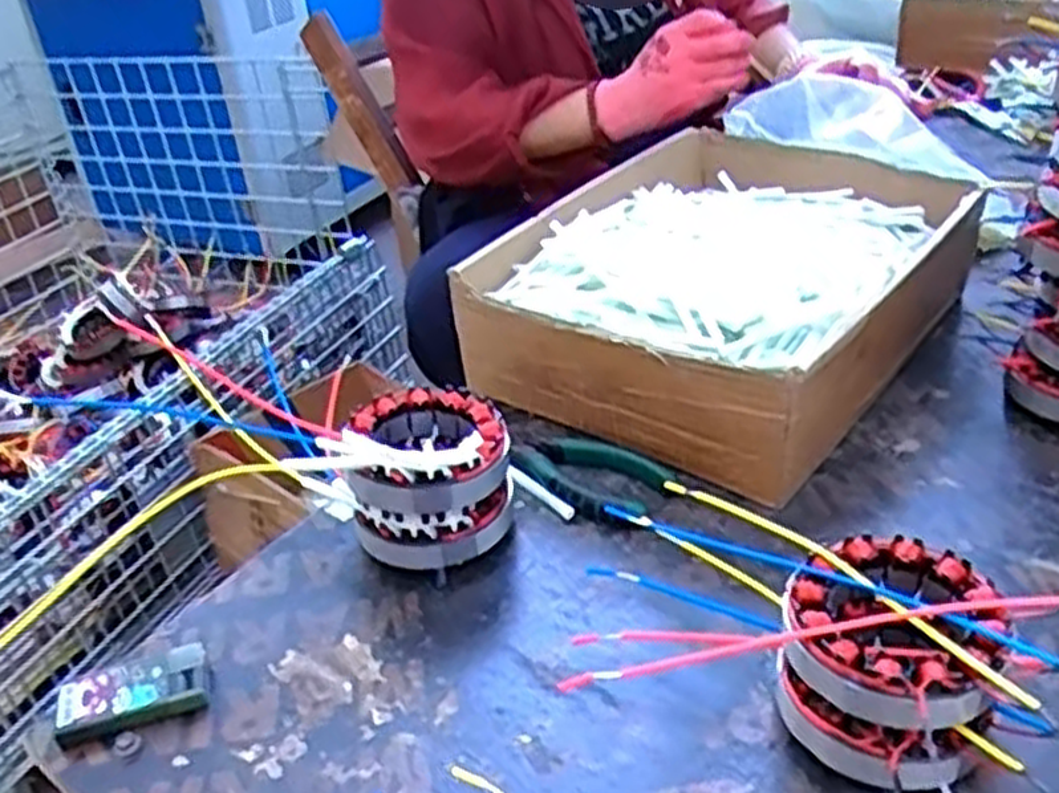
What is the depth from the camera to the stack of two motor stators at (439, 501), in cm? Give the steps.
Edge pixels: (426, 387), (426, 572)
Physical span across the view ~ 10.0 cm
Span in pixels = 572 - 387 = 185 px
Focal length ~ 990 px
Distance = focal length * physical span / span in pixels = 990 * 10.0 / 185 = 53.5 cm
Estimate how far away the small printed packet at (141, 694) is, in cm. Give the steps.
Edge pixels: (55, 715), (209, 672)
Physical span across the view ~ 7.6 cm
Span in pixels = sqrt((209 - 55)**2 + (715 - 672)**2) = 160 px
Distance = focal length * physical span / span in pixels = 990 * 7.6 / 160 = 47.0 cm
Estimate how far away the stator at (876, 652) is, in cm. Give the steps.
Edge pixels: (783, 649), (1001, 649)
Physical span across the view ~ 8.9 cm
Span in pixels = 1001 - 783 = 218 px
Distance = focal length * physical span / span in pixels = 990 * 8.9 / 218 = 40.4 cm
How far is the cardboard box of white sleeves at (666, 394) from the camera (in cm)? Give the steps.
Edge pixels: (472, 254), (867, 411)
Physical span across the view ~ 29.1 cm
Span in pixels = sqrt((867 - 472)**2 + (411 - 254)**2) = 425 px
Distance = focal length * physical span / span in pixels = 990 * 29.1 / 425 = 67.8 cm
